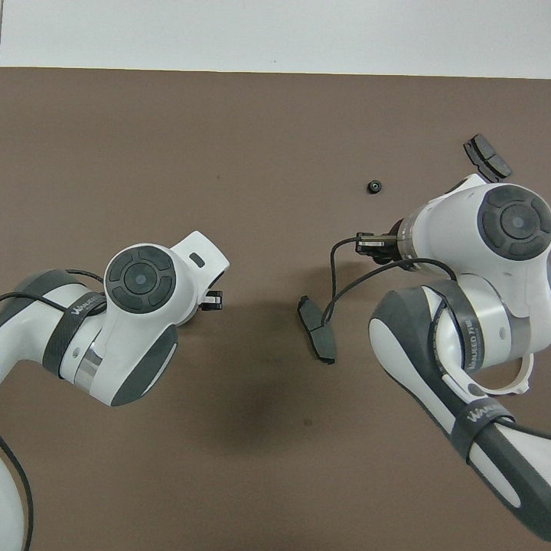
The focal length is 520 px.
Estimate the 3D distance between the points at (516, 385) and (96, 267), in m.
0.716
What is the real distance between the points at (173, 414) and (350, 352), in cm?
30.8
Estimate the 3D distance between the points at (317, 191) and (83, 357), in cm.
52.5
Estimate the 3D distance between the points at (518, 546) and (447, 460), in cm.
16.7
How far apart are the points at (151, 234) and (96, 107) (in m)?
0.249
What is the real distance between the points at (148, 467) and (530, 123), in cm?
88.2
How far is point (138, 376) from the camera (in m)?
0.549
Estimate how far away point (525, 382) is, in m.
0.847
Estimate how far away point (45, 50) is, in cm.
93.6
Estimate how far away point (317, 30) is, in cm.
94.7
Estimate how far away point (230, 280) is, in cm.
88.0
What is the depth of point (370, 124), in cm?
92.2
